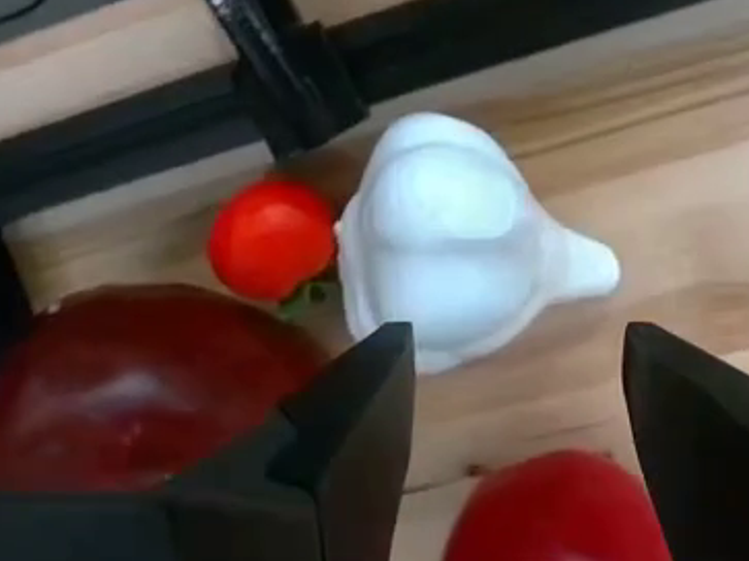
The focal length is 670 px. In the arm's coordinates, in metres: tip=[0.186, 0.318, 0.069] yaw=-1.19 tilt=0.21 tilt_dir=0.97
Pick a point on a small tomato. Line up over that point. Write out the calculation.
Small tomato: at (275, 236)
Spot straight below the gripper: (533, 299)
Offset right in the picture: about -0.064 m
Offset up in the picture: about 0.010 m
Picture right, in the arm's axes = (cos(yaw), sin(yaw)) = (cos(-1.19), sin(-1.19)) = (0.372, -0.928)
Picture up, in the arm's axes = (-sin(yaw), cos(yaw)) = (0.928, 0.372)
Move = offset right * picture right + offset up * picture up = -0.064 * (0.372, -0.928) + 0.010 * (0.928, 0.372) = (-0.015, 0.063) m
New position = tip + move = (0.186, 0.318) + (-0.015, 0.063) = (0.171, 0.381) m
Length of the move = sqrt((-0.015)^2 + 0.063^2) = 0.065 m
Lined up already (within 0.02 m)? 0.065 >= 0.02, so no
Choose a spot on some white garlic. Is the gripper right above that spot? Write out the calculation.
White garlic: at (452, 236)
Spot straight below the gripper: (533, 299)
Offset right in the picture: about -0.015 m
Offset up in the picture: about 0.016 m
Picture right, in the arm's axes = (cos(yaw), sin(yaw)) = (cos(-1.19), sin(-1.19)) = (0.372, -0.928)
Picture up, in the arm's axes = (-sin(yaw), cos(yaw)) = (0.928, 0.372)
Move = offset right * picture right + offset up * picture up = -0.015 * (0.372, -0.928) + 0.016 * (0.928, 0.372) = (0.009, 0.020) m
New position = tip + move = (0.186, 0.318) + (0.009, 0.020) = (0.195, 0.338) m
Length of the move = sqrt(0.009^2 + 0.020^2) = 0.022 m
Lined up (within 0.02 m)? 0.022 >= 0.02, so no
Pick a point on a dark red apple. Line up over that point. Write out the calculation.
Dark red apple: at (133, 388)
Spot straight below the gripper: (533, 299)
Offset right in the picture: about -0.082 m
Offset up in the picture: about -0.017 m
Picture right, in the arm's axes = (cos(yaw), sin(yaw)) = (cos(-1.19), sin(-1.19)) = (0.372, -0.928)
Picture up, in the arm's axes = (-sin(yaw), cos(yaw)) = (0.928, 0.372)
Move = offset right * picture right + offset up * picture up = -0.082 * (0.372, -0.928) + (-0.017) * (0.928, 0.372) = (-0.046, 0.070) m
New position = tip + move = (0.186, 0.318) + (-0.046, 0.070) = (0.140, 0.388) m
Length of the move = sqrt((-0.046)^2 + 0.070^2) = 0.084 m
Lined up already (within 0.02 m)? 0.084 >= 0.02, so no
